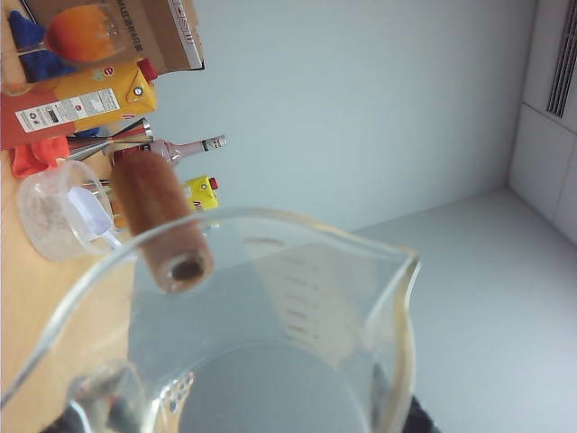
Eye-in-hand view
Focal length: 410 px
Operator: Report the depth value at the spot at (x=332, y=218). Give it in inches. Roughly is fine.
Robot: approx. 94 in
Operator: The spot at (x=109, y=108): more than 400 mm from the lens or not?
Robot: yes
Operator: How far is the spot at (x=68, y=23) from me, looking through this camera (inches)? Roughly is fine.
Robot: approx. 23 in
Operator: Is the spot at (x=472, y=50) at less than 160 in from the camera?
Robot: yes
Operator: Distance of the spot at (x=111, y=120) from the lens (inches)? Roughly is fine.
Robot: approx. 23 in
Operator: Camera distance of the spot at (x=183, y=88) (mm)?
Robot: approx. 1761 mm
